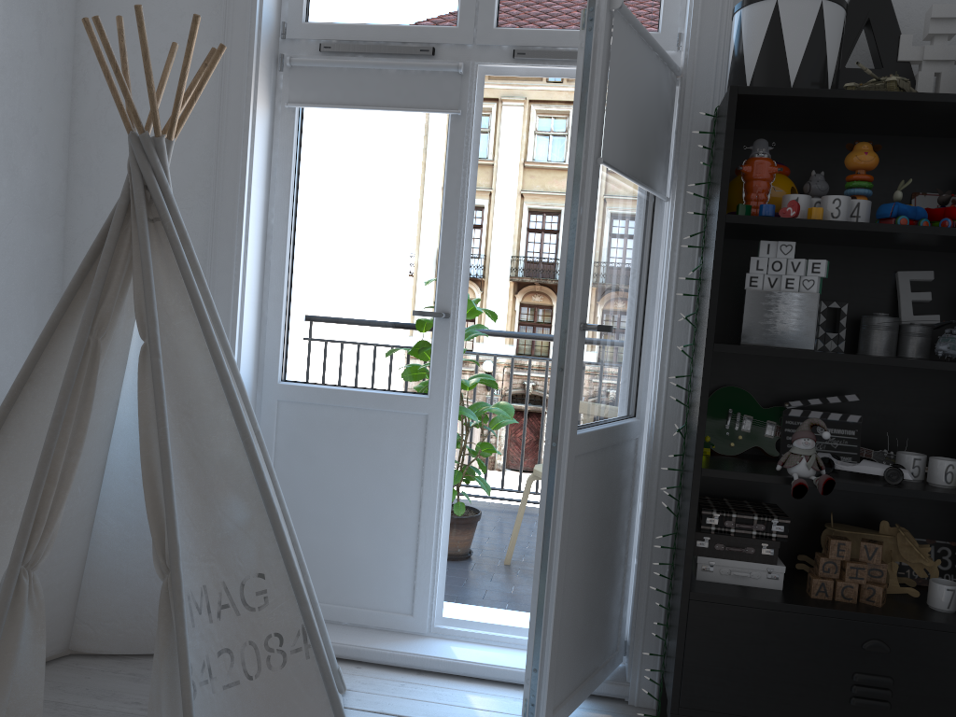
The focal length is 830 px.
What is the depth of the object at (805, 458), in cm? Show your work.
Endpoints: (804, 420), (804, 496)
Real size ≈ 17.9 cm
Apparent size = 496 - 420 = 76 px
Distance from the camera = focal length * real size / apparent size = 830 * 17.9 / 76 = 195.5 cm
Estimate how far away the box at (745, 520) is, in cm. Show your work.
Endpoints: (699, 513), (790, 522)
Real size ≈ 24.0 cm
Apparent size = sqrt((790 - 699)^2 + (522 - 513)^2) = 91 px
Distance from the camera = focal length * real size / apparent size = 830 * 24.0 / 91 = 218.9 cm
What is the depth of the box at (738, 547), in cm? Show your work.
Endpoints: (695, 543), (778, 552)
Real size ≈ 21.9 cm
Apparent size = sqrt((778 - 695)^2 + (552 - 543)^2) = 83 px
Distance from the camera = focal length * real size / apparent size = 830 * 21.9 / 83 = 219.0 cm
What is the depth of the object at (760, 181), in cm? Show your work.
Endpoints: (767, 140), (747, 204)
Real size ≈ 16.4 cm
Apparent size = sqrt((767 - 747)^2 + (204 - 140)^2) = 67 px
Distance from the camera = focal length * real size / apparent size = 830 * 16.4 / 67 = 203.2 cm
